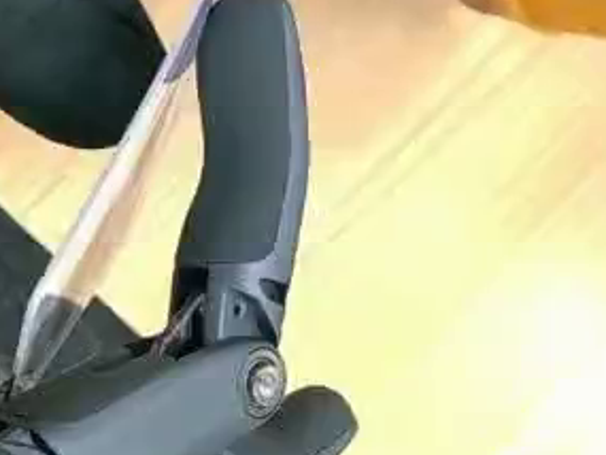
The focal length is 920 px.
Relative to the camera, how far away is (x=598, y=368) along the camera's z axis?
41.6 cm

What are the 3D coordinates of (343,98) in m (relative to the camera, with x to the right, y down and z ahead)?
(0.012, -0.041, 0.293)

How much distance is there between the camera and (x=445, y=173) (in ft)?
1.077

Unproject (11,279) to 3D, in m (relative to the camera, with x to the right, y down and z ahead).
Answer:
(-0.362, 0.065, 1.105)

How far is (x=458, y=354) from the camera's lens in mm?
365

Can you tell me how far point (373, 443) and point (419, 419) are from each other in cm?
2.2

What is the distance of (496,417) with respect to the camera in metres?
0.391

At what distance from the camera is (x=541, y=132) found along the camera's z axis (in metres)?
0.346

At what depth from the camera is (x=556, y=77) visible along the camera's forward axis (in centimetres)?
34.0

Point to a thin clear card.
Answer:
(166, 79)

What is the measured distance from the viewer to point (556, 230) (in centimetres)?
36.9

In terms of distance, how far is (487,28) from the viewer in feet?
1.036

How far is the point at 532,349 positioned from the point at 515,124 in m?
0.100
